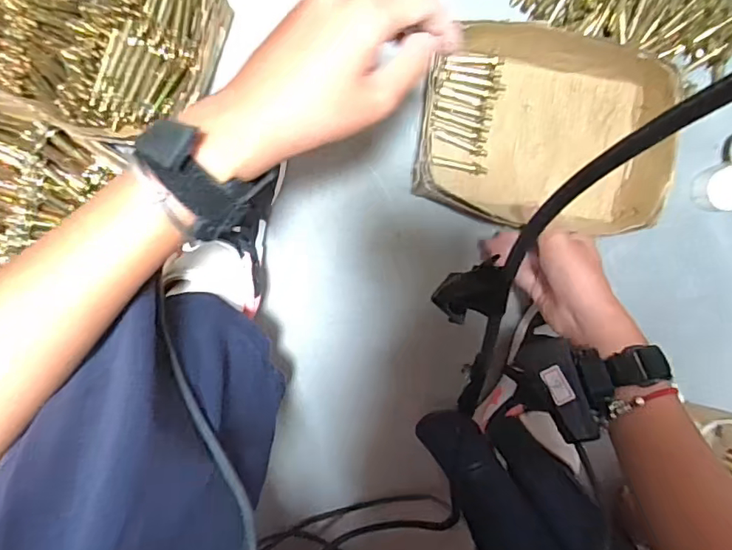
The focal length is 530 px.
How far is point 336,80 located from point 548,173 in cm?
34.1

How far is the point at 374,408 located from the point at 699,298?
37.0 centimetres

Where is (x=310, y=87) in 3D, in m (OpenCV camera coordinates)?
(-0.027, -0.090, 0.253)

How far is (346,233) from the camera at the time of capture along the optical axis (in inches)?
21.03

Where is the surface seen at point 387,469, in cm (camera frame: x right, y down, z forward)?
(2.2, 19.6, 54.7)

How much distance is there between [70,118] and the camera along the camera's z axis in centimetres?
45.4

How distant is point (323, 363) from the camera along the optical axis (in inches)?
21.85

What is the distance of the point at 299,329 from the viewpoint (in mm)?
551

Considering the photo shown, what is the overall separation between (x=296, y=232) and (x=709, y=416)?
0.463 m

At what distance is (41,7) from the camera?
45.1 cm

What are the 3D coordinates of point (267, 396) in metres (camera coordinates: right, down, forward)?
(-0.072, 0.088, 0.390)

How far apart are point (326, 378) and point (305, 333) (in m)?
0.051

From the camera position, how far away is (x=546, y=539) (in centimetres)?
31.6

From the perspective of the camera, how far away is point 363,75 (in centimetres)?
25.9

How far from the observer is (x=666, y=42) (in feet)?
1.645

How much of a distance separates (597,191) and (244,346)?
0.375 metres

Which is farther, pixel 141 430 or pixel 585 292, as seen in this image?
pixel 585 292

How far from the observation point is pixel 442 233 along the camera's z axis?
524mm

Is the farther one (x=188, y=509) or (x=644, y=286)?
(x=644, y=286)

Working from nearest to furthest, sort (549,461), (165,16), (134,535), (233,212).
(134,535) → (233,212) → (549,461) → (165,16)

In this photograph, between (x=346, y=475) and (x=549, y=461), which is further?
(x=346, y=475)

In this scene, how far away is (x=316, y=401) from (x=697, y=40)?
52.2cm

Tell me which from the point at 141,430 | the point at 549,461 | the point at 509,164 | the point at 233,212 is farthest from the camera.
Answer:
the point at 509,164
